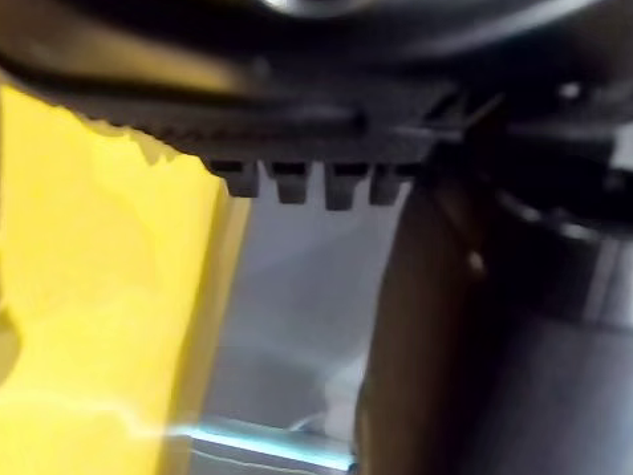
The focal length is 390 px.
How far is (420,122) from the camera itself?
0.06m

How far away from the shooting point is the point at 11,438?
0.14 metres

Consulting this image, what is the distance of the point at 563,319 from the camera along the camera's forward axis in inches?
1.77

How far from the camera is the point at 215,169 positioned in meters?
0.10

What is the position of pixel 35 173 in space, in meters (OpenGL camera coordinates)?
(-0.082, 0.019, -0.117)

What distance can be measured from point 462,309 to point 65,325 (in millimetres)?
155

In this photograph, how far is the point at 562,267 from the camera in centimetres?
4.4

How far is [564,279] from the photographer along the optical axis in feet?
0.15

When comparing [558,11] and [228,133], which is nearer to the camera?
[558,11]

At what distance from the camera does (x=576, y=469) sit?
48mm

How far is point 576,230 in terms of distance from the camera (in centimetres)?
4.3

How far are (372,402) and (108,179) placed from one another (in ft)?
0.45

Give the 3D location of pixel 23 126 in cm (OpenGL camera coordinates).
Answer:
(-8.0, 3.0, -10.9)

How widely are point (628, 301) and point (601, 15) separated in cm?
3.2

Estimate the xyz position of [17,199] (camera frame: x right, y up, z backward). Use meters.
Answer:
(-0.085, 0.011, -0.115)

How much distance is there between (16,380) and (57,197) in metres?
0.06

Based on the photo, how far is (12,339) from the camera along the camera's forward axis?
0.416ft

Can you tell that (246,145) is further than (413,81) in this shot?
Yes

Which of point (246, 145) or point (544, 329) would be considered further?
point (246, 145)

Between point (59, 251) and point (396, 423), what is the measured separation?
0.13 meters

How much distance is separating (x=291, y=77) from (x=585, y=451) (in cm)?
5.8
